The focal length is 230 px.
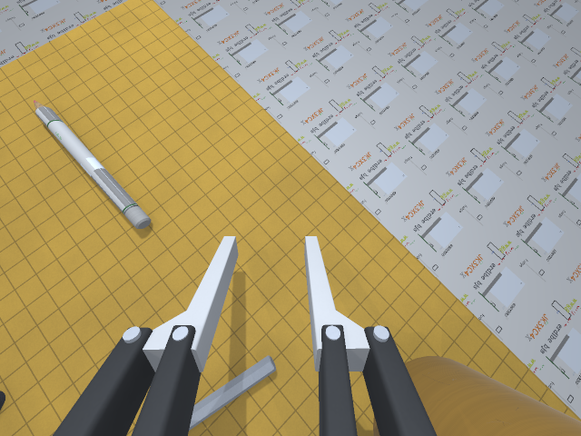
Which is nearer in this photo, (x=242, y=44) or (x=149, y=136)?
(x=149, y=136)

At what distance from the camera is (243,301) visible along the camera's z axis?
134mm

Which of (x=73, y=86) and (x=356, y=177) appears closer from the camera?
(x=73, y=86)

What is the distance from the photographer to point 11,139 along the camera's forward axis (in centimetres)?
15.4

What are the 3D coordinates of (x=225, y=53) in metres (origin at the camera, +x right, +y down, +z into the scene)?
(-0.276, -0.702, 0.966)

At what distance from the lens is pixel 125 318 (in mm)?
129

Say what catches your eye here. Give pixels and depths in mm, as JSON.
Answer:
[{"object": "pen", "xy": [93, 167], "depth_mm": 141}]

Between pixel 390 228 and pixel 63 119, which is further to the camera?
pixel 390 228

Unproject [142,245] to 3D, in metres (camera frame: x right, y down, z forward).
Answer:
(-0.091, 0.017, 0.139)

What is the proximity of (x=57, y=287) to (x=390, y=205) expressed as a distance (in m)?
0.85

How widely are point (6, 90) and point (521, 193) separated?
127.4 centimetres

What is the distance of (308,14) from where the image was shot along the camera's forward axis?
1.04 meters

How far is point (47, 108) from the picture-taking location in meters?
0.15

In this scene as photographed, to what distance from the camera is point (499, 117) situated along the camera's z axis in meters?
0.93

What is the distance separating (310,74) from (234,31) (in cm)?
39.7

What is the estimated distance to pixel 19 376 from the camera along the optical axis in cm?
12.0

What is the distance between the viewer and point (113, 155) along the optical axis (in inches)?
6.04

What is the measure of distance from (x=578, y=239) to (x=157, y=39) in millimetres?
1323
